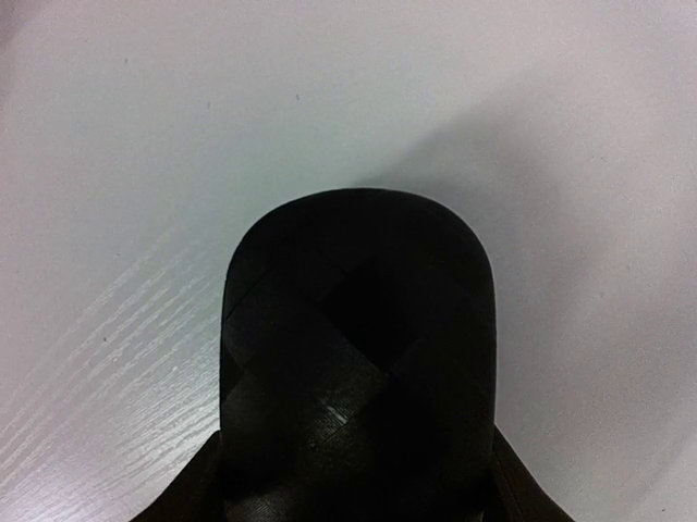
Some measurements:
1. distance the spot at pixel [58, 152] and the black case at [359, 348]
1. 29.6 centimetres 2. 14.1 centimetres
2.
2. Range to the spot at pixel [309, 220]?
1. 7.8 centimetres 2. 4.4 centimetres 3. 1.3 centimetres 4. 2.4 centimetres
1.
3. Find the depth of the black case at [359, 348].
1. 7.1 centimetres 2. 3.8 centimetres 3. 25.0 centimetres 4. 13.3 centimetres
1.
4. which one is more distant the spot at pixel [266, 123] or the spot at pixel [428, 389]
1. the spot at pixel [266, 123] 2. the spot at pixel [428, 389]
1.
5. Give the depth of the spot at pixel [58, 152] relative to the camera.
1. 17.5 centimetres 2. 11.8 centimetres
2.
